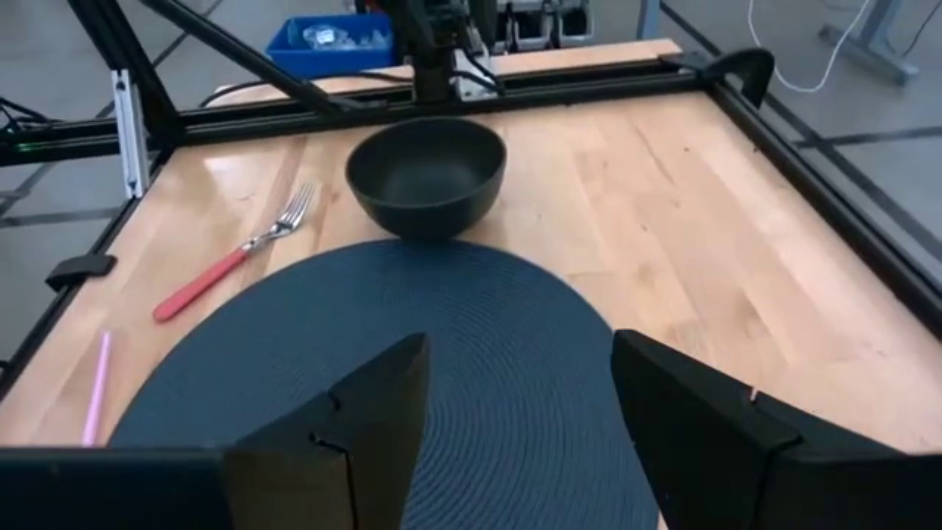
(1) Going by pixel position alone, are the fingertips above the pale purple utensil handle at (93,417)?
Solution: Yep.
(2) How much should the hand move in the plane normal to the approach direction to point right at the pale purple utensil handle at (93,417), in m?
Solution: Shift 0.298 meters to the left and 0.175 meters down.
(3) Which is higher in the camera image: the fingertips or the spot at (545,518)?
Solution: In the camera image, the fingertips appear higher than the spot at (545,518).
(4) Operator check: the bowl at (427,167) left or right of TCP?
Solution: Confirmed: left.
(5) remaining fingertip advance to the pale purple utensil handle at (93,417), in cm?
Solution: Around 19.7 centimeters forward.
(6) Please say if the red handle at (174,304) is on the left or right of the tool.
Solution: I'd say left.
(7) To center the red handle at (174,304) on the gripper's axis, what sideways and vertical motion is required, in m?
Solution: To center the red handle at (174,304) on the tool axis, the gripper moves 0.283 meters to the left and 0.126 meters down.
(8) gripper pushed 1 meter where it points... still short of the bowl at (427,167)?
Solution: nope
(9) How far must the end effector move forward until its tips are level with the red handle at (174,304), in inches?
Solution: Approx. 11.6 inches.
